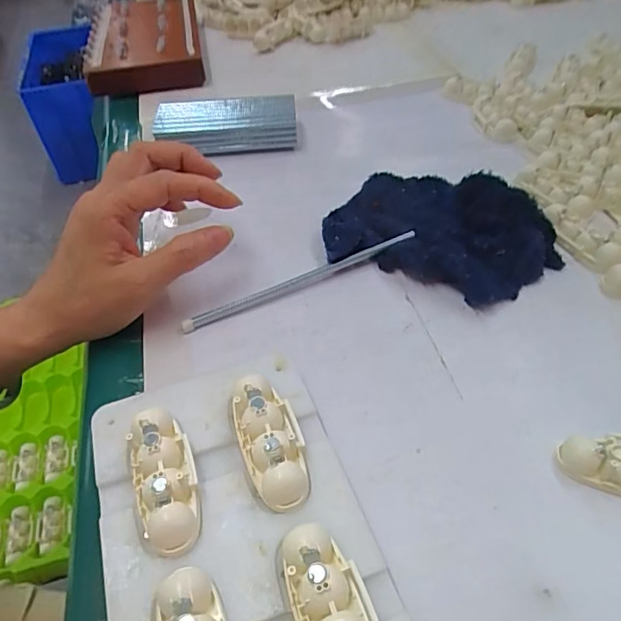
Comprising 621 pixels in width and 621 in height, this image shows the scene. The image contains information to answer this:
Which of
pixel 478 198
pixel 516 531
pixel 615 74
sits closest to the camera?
pixel 516 531

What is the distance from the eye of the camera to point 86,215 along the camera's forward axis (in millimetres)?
278

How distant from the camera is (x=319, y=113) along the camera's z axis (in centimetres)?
49.5

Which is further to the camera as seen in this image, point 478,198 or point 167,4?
point 167,4

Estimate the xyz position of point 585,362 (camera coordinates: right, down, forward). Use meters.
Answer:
(0.146, 0.027, 0.278)

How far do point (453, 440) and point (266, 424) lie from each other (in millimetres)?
91

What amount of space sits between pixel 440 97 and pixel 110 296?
1.223ft

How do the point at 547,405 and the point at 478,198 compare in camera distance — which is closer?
the point at 547,405

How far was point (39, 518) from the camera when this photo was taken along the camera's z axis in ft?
1.758

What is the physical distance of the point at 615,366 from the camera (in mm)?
273

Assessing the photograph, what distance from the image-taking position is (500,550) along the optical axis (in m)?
0.214

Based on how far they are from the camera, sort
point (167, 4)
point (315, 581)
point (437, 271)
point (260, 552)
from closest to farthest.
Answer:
1. point (315, 581)
2. point (260, 552)
3. point (437, 271)
4. point (167, 4)

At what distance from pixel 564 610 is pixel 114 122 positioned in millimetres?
512

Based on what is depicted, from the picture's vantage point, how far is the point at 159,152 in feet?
1.011

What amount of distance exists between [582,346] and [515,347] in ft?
0.116

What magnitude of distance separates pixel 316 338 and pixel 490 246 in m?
0.128

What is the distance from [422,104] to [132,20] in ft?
1.232

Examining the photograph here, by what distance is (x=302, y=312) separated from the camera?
0.313m

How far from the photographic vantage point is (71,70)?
2.100 metres

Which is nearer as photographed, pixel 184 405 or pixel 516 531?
pixel 516 531

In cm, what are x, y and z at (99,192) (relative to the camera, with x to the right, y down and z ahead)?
(-11.5, -6.4, 28.5)

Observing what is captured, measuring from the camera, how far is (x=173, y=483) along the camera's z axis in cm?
20.4

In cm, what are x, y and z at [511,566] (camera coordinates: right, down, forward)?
(8.0, 10.2, 20.9)
